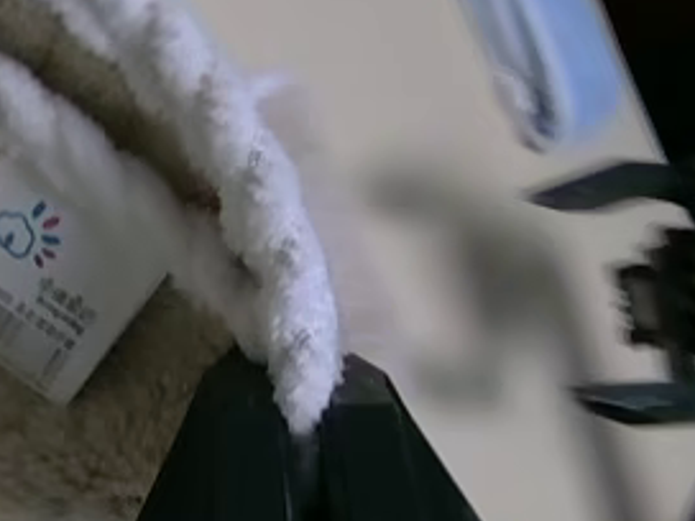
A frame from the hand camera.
the spot at (118, 277) vs the white stitched edging at (251, 182), which is further away
=> the spot at (118, 277)
the spot at (604, 310) vs the spot at (226, 103), which is further away
=> the spot at (604, 310)
the spot at (203, 437) vs the spot at (604, 287), which is further away
=> the spot at (604, 287)
the spot at (123, 16) vs the spot at (21, 338), which is further away
=> the spot at (21, 338)
